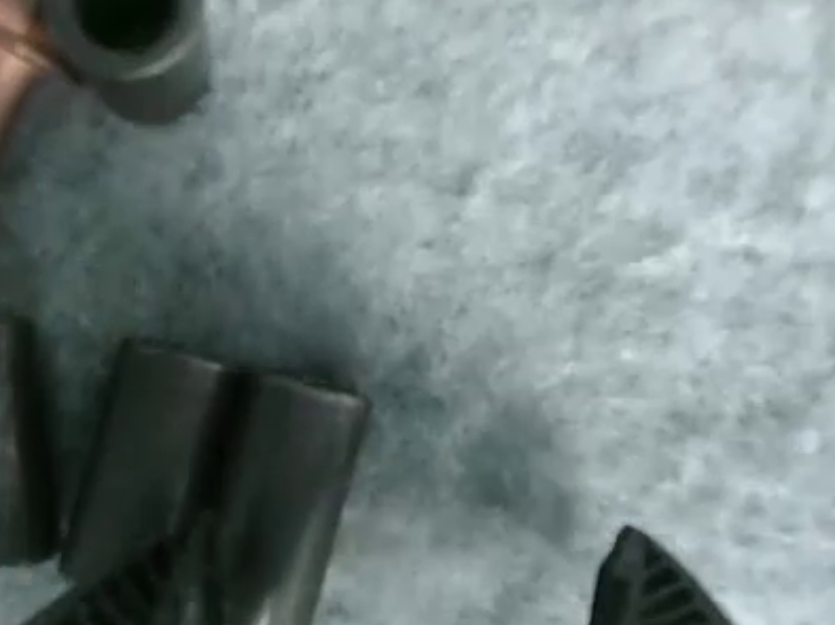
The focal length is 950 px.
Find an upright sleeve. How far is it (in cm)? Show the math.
Pixel: (153, 68)
Endpoints: (44, 28), (204, 13)
Span in the image = sqrt((204 - 44)^2 + (28 - 13)^2) = 161 px
Actual span ≈ 1.8 cm
Depth = focal length * actual span / span in the image = 950 * 1.8 / 161 = 10.6 cm
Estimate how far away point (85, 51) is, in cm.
10.9
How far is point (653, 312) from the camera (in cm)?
13.3
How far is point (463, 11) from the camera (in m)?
0.13
